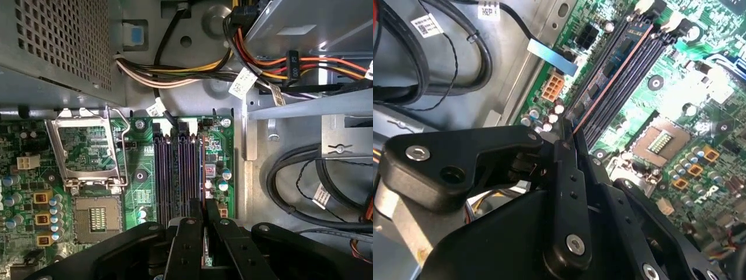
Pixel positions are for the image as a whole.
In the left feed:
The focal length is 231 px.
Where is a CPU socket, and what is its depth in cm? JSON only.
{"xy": [96, 216], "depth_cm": 19.6}
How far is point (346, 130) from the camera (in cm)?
15.4
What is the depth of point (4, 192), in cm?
19.3
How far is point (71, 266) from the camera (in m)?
0.079
